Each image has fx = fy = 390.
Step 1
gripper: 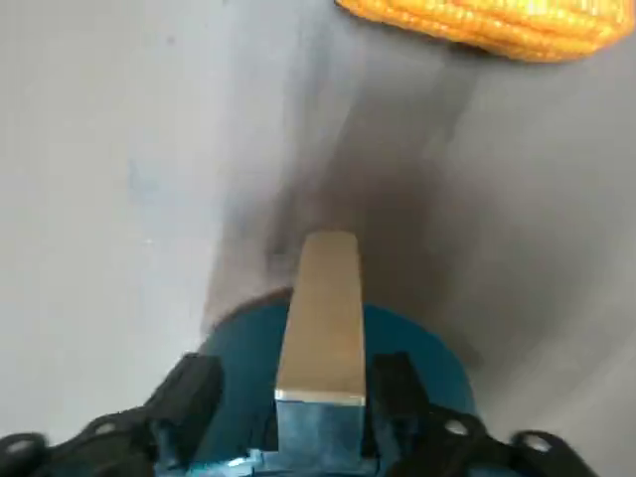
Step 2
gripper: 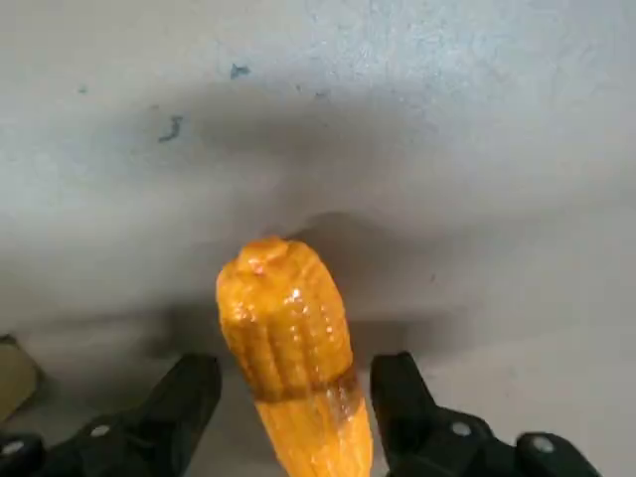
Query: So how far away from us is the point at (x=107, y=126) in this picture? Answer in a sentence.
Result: The point at (x=107, y=126) has a depth from the camera of 5.9 inches.
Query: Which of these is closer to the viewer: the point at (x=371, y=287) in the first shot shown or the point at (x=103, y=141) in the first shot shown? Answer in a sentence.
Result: Depth-wise, of the point at (x=371, y=287) in the first shot shown and the point at (x=103, y=141) in the first shot shown, the nearer is the point at (x=103, y=141) in the first shot shown.
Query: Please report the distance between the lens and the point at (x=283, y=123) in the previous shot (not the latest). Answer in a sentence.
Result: The depth at the point at (x=283, y=123) in the previous shot (not the latest) is 8.4 inches.
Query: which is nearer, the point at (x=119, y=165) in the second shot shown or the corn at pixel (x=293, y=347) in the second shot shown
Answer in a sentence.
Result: The nearer to the camera, of the point at (x=119, y=165) in the second shot shown and the corn at pixel (x=293, y=347) in the second shot shown, is the corn at pixel (x=293, y=347) in the second shot shown.
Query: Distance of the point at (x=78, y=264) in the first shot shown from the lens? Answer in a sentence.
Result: Relative to the camera, the point at (x=78, y=264) in the first shot shown sits at a depth of 10.6 inches.
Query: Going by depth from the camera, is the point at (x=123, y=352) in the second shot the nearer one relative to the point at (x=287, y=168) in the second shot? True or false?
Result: false
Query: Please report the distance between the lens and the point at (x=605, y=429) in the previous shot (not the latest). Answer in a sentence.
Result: The point at (x=605, y=429) in the previous shot (not the latest) lies at roughly 12.8 inches from the camera.
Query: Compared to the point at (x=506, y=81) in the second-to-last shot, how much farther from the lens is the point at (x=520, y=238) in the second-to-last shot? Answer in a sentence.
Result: Relative to the camera, the point at (x=520, y=238) in the second-to-last shot is deeper than the point at (x=506, y=81) in the second-to-last shot by 1.7 inches.
